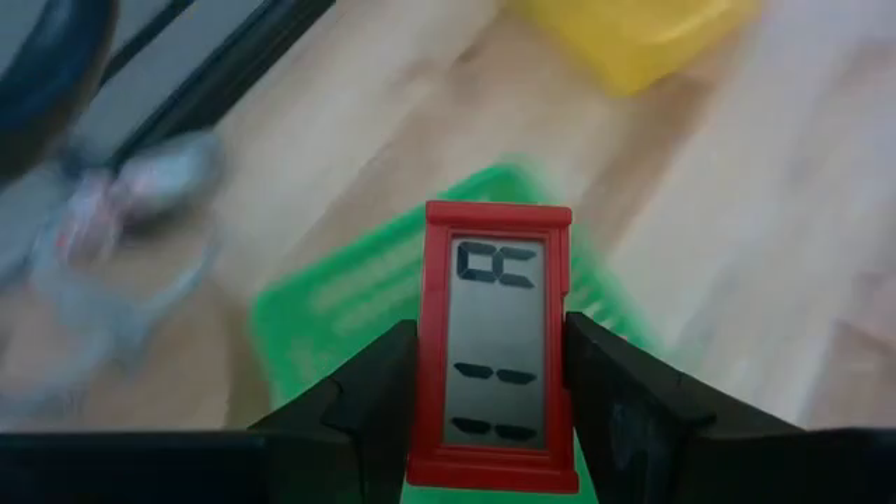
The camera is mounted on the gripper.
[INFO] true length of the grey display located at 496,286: 4.2 cm.
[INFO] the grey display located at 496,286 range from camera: 9.7 cm.
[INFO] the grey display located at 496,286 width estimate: 2.0 cm.
